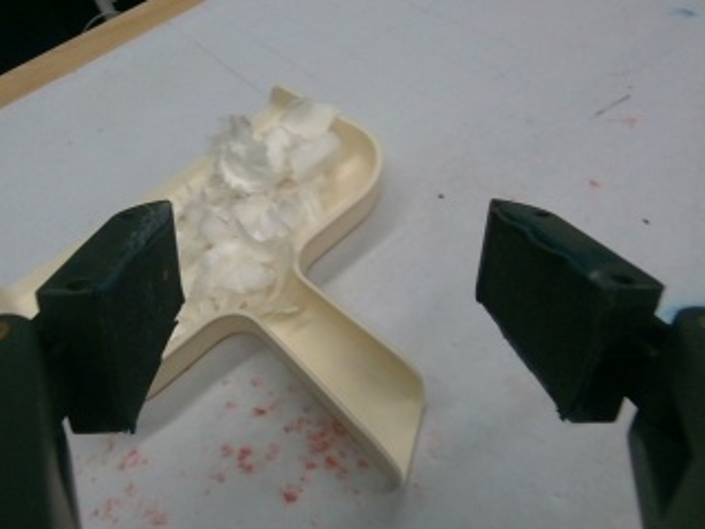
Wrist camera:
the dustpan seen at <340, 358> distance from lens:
0.180 metres.
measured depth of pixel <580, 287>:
0.082 metres.
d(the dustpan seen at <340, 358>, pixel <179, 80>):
0.226 metres.
